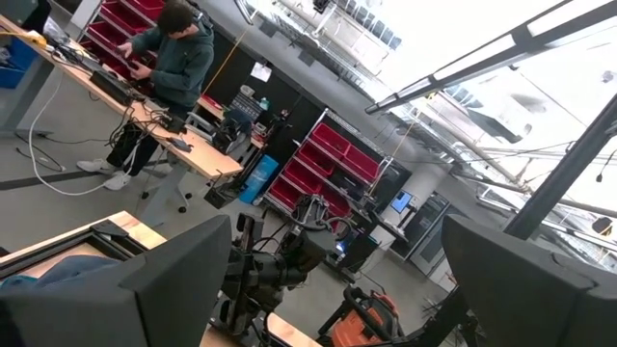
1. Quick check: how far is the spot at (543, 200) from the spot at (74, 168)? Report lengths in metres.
My estimate is 3.096 m.
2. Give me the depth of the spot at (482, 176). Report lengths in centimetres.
The depth is 497.5 cm.
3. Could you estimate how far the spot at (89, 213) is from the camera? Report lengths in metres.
Around 2.201 m.
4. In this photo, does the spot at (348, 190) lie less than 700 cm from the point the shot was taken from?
yes
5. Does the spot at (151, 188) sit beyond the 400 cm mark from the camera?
no
